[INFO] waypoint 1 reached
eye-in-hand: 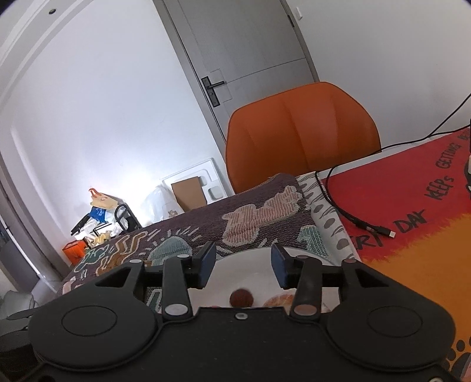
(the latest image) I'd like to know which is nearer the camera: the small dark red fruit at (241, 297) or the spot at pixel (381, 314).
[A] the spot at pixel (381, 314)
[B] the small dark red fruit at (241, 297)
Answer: [A]
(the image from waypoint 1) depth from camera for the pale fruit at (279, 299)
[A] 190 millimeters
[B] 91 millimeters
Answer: [A]
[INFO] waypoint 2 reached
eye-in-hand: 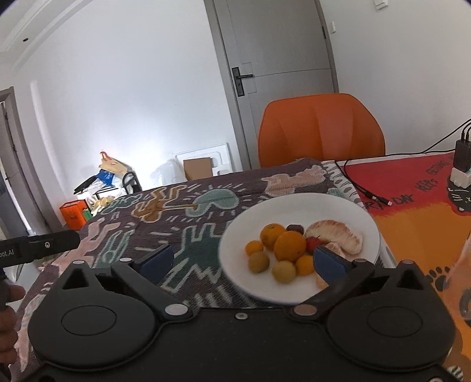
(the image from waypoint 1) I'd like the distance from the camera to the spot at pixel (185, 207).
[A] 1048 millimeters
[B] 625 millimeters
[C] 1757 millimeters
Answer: [C]
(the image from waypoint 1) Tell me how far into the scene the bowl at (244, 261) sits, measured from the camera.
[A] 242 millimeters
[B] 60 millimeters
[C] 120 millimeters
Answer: [A]
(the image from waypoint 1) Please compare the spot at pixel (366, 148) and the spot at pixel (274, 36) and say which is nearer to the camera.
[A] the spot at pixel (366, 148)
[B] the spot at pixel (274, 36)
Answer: [A]
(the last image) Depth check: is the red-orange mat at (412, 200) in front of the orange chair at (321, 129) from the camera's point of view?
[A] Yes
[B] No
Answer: [A]
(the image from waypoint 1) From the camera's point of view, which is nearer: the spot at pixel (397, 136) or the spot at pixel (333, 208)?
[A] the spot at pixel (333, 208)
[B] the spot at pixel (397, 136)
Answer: [A]
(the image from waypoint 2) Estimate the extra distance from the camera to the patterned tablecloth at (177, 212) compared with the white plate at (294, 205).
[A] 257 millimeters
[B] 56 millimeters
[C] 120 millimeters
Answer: [C]
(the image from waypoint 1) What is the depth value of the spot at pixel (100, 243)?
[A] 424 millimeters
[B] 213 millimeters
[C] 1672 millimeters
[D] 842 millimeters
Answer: [C]
